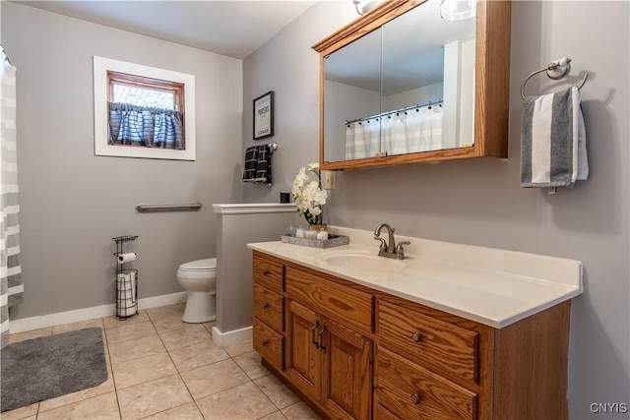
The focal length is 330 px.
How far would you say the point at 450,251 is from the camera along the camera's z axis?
4.99 ft

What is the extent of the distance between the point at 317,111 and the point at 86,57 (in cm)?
195

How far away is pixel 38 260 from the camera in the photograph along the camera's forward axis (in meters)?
2.55

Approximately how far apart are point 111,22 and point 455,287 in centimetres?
315

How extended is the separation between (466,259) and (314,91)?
155 cm

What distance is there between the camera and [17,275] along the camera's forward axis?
92.5 inches

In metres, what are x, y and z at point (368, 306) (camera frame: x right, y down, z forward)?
(0.20, 0.35, 1.23)

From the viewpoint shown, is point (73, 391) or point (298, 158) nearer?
point (73, 391)

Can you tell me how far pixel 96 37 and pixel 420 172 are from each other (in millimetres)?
2792

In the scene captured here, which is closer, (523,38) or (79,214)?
(523,38)

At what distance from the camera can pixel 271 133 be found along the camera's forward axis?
2.89 meters

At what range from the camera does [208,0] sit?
2348 mm

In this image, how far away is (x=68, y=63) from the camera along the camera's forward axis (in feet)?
8.56

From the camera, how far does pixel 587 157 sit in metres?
1.11

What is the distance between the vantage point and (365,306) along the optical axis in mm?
1237

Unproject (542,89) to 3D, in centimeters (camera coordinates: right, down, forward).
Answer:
(83, -44, 123)

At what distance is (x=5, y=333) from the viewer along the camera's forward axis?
6.05ft

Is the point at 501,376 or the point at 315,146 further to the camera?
the point at 315,146

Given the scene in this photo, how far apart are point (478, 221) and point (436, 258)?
0.87ft

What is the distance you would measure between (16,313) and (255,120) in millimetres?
2404

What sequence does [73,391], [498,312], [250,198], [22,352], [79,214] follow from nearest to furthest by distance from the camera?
[498,312] → [73,391] → [22,352] → [79,214] → [250,198]

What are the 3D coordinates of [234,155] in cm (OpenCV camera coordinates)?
(-82, -55, 340)

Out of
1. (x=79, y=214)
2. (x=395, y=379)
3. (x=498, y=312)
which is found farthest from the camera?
(x=79, y=214)
